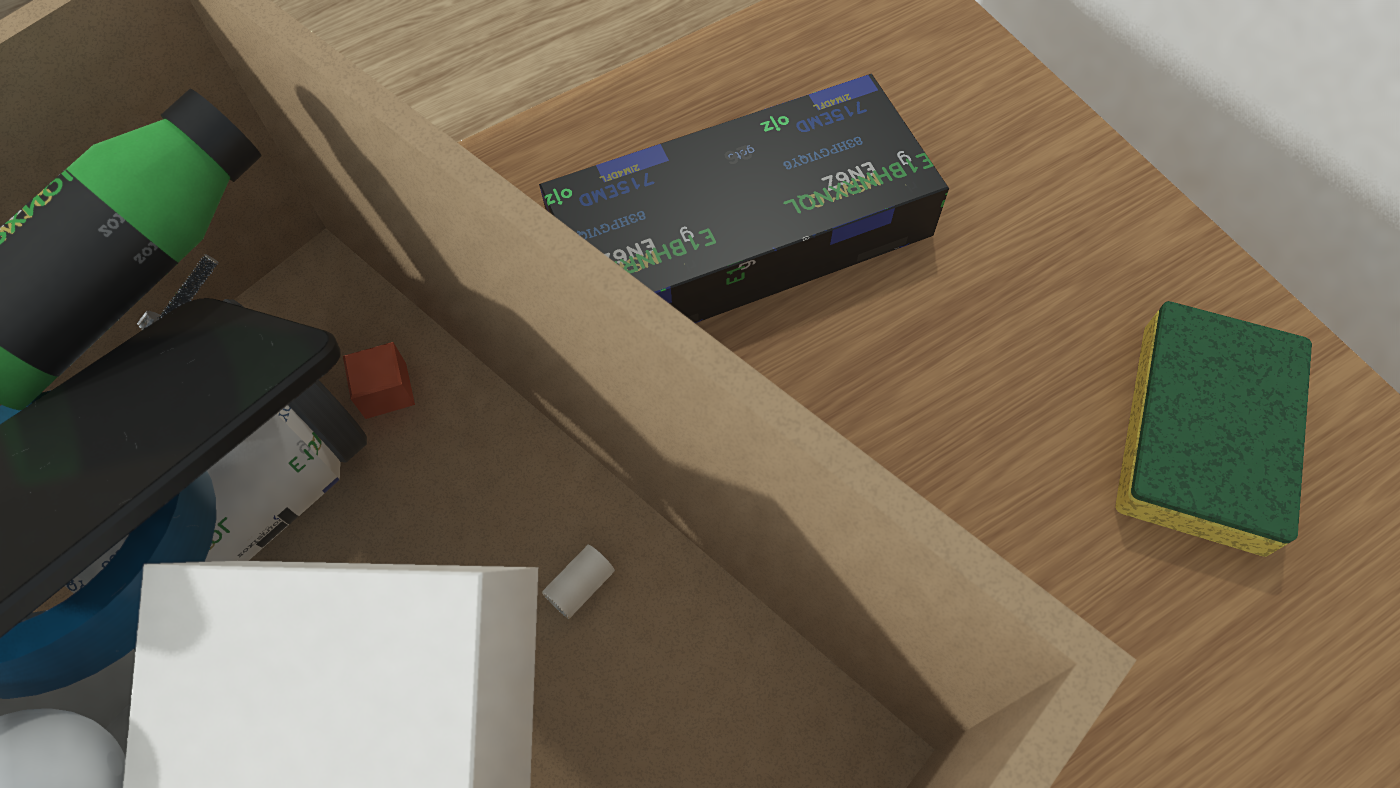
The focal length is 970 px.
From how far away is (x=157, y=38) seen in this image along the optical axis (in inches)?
14.45

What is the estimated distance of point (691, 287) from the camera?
1.445ft

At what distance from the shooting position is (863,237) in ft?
1.522

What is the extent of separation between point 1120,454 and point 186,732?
0.377m

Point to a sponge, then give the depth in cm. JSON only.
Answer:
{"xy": [1217, 429], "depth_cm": 41.4}

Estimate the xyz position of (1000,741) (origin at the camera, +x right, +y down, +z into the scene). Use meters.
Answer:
(0.077, 0.089, 0.249)

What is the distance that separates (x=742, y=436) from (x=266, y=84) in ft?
0.800

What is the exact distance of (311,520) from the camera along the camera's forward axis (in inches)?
16.72

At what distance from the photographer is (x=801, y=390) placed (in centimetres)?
45.3

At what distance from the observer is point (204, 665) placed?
0.261 m

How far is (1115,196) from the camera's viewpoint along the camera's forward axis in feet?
1.643

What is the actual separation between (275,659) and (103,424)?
0.333ft

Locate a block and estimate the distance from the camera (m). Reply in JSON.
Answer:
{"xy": [378, 380], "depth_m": 0.429}

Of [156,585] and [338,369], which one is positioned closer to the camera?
[156,585]

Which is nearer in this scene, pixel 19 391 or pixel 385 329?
pixel 19 391

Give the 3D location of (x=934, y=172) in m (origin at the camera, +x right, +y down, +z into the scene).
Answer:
(0.112, -0.105, 0.460)

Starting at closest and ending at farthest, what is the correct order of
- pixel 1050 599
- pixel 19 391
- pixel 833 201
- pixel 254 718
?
1. pixel 1050 599
2. pixel 254 718
3. pixel 19 391
4. pixel 833 201

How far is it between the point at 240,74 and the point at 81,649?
0.233m

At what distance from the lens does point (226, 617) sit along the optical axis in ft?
0.859
